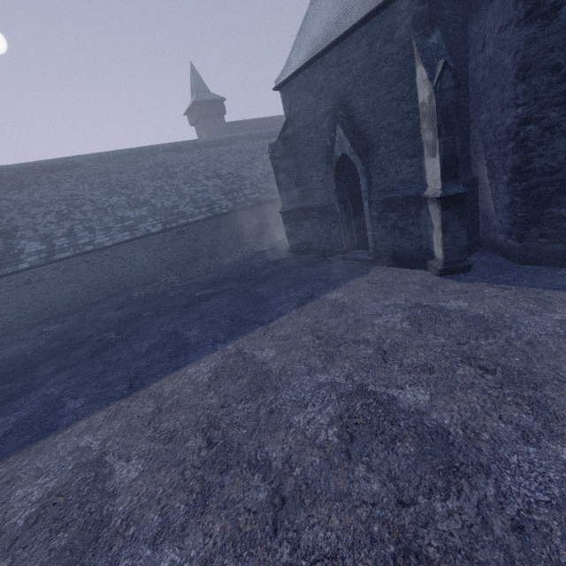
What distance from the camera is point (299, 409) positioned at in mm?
4855

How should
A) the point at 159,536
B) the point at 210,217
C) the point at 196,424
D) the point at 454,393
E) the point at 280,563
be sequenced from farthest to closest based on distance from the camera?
1. the point at 210,217
2. the point at 196,424
3. the point at 454,393
4. the point at 159,536
5. the point at 280,563

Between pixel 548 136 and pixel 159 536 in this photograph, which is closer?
pixel 159 536

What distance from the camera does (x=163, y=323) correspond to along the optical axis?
1045 centimetres

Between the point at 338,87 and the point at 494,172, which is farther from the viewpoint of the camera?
the point at 338,87

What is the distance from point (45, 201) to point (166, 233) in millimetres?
7380

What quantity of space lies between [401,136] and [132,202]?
16.9 m

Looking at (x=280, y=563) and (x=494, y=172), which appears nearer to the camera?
(x=280, y=563)

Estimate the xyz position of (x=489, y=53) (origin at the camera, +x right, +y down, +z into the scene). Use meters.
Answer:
(5.49, -6.10, 7.53)

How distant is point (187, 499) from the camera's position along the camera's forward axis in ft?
12.6

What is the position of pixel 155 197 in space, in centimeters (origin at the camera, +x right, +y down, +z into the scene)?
(-876, -585, 1939)

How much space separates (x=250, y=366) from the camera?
643 centimetres

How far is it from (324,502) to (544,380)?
12.1ft

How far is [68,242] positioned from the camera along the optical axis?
52.7ft

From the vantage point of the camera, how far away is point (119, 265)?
17109 mm

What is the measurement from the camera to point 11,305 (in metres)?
14.8

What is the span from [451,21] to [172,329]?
12280 millimetres

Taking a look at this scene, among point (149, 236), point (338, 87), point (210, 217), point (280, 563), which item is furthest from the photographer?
point (210, 217)

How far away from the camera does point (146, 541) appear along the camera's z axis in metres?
3.45

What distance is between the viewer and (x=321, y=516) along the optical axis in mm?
3256

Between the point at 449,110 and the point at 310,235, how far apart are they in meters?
7.85

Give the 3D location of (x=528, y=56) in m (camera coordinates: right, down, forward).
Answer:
(5.49, -5.08, 6.33)

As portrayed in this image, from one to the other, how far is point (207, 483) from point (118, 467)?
5.81ft
